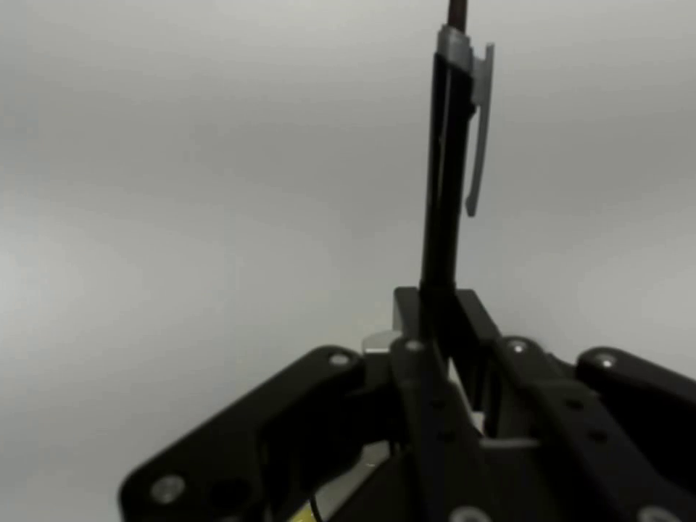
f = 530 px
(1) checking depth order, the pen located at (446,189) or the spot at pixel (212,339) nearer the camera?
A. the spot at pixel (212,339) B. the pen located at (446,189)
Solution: B
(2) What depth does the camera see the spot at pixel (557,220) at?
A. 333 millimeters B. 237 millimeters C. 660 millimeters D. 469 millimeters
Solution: A
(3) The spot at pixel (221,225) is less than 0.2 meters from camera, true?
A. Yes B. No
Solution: B
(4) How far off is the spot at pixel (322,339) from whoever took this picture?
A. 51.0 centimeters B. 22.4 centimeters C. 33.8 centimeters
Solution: C
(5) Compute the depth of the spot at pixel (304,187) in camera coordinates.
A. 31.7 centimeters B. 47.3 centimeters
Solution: A
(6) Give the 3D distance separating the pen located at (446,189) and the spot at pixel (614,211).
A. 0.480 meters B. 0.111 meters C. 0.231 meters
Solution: C
